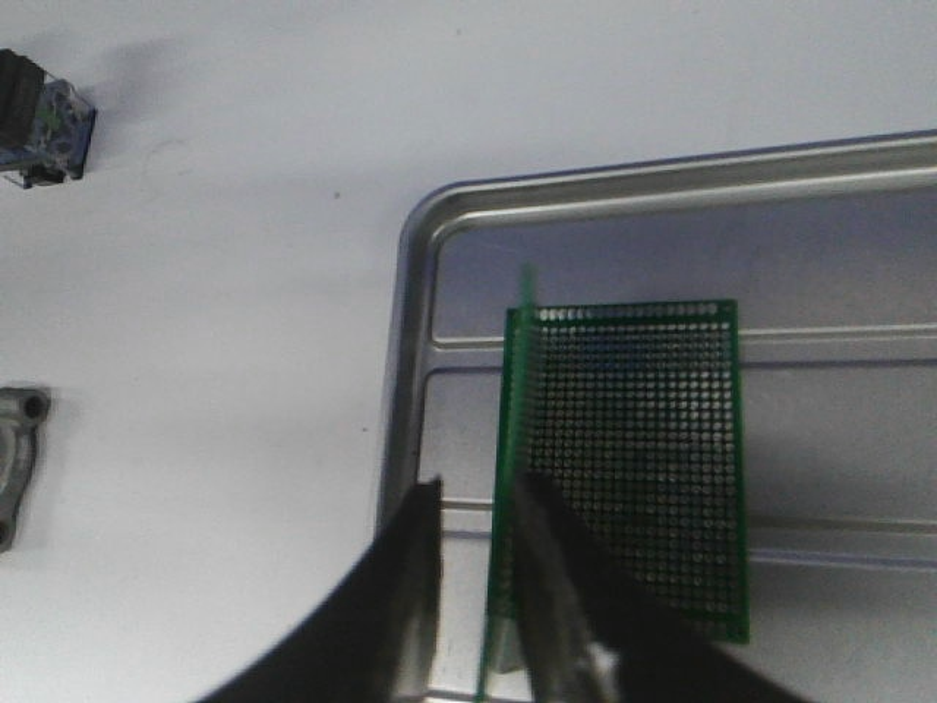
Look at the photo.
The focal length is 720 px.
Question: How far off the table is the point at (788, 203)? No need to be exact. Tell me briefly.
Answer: Its height is 0 inches.

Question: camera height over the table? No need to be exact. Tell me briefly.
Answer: The camera is at 7 inches.

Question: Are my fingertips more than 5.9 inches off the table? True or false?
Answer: False

